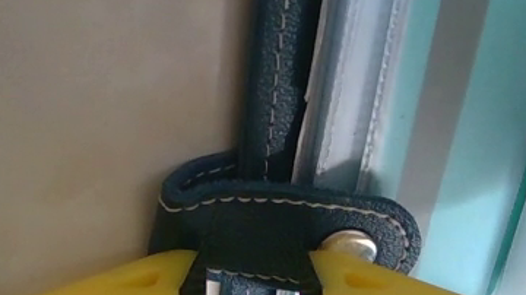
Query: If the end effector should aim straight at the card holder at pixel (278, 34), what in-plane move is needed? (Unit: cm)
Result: right by 0.4 cm; up by 4.1 cm
